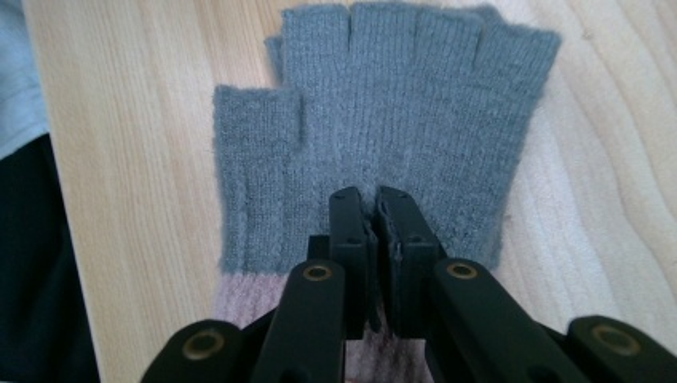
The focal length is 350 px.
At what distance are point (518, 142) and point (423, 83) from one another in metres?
0.031

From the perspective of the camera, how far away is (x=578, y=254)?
0.433 feet

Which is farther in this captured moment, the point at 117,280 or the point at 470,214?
the point at 117,280

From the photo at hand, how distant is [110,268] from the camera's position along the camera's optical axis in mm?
154

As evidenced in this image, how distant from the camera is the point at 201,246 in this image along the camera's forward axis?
149mm

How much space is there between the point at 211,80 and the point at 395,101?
0.091 meters

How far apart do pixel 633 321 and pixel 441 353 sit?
0.369 ft

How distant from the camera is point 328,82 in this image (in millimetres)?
102

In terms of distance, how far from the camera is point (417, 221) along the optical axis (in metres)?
0.080

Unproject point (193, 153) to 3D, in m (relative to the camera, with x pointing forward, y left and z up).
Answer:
(0.151, 0.063, 0.016)

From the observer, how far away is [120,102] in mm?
156

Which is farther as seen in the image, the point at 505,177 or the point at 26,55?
the point at 26,55

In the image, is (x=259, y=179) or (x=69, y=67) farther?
(x=69, y=67)

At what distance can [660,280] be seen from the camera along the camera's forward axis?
129mm

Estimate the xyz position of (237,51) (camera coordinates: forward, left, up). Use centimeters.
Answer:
(15.0, 4.4, 6.1)

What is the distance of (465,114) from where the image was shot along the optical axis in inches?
3.79

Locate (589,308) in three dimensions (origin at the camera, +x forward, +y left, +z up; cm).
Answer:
(13.1, -9.6, -4.5)

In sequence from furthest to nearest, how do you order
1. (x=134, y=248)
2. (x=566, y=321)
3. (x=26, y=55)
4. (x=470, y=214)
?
(x=26, y=55) > (x=134, y=248) > (x=566, y=321) > (x=470, y=214)

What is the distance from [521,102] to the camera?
0.096 metres

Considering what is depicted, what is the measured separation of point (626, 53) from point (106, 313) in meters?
0.241

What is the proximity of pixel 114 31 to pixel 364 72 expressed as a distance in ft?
0.429

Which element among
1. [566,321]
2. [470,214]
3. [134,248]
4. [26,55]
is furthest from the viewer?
[26,55]

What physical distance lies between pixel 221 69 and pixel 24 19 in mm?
118
